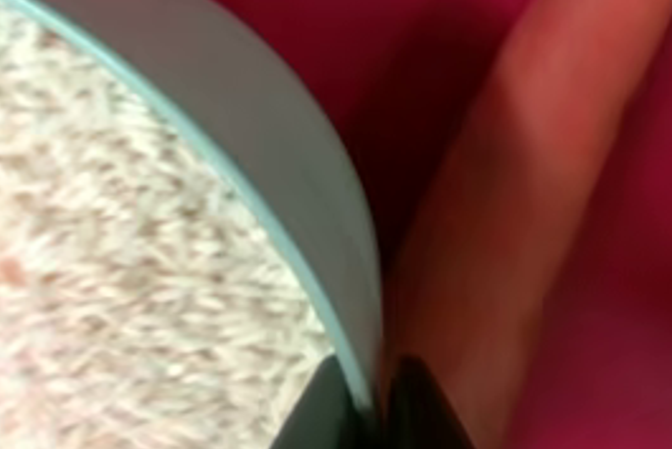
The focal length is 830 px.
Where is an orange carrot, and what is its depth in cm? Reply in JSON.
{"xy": [513, 188], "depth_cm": 12.4}
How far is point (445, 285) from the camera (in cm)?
12.0
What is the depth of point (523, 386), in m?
0.16
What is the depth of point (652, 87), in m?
0.14
